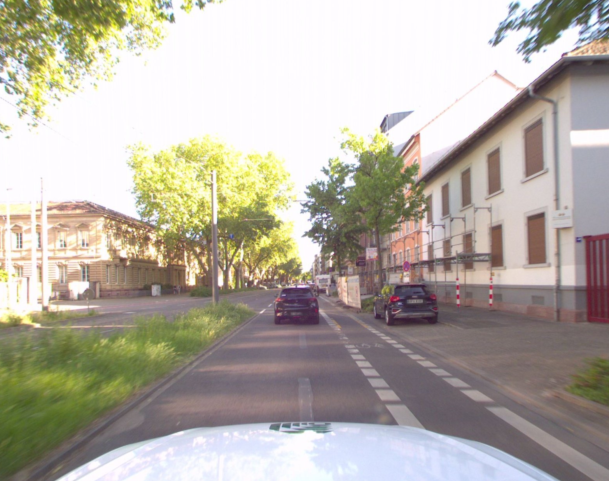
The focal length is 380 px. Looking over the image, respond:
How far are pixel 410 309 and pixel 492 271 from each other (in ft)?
20.2

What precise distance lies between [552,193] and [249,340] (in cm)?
1115

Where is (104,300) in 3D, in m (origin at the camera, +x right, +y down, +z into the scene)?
(-21.72, 6.46, 39.78)

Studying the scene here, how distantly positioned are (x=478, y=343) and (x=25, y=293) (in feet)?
121

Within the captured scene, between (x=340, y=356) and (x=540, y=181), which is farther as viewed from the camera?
(x=540, y=181)

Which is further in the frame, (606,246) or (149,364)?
(606,246)

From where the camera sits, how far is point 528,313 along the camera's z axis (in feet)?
46.4

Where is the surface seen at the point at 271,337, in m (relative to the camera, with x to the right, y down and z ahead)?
(-0.97, 2.74, 10.55)

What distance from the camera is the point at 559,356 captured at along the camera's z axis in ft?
24.0

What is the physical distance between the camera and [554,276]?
12.9 m

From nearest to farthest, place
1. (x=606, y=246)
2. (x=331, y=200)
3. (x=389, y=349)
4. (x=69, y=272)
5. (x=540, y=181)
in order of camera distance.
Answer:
(x=389, y=349) < (x=606, y=246) < (x=540, y=181) < (x=331, y=200) < (x=69, y=272)

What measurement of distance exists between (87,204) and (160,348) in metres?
49.8

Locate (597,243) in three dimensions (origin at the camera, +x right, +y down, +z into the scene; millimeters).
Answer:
(8943, 144, 11832)

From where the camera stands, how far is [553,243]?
13003 mm

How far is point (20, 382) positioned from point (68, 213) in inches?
1866

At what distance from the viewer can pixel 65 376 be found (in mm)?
4683

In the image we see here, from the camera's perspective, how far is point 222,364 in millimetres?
6956

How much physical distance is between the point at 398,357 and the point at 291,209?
62.2m

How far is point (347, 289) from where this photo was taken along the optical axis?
77.3 ft

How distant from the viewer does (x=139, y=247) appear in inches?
2217

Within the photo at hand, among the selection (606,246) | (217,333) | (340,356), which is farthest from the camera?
(606,246)

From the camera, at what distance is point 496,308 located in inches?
649
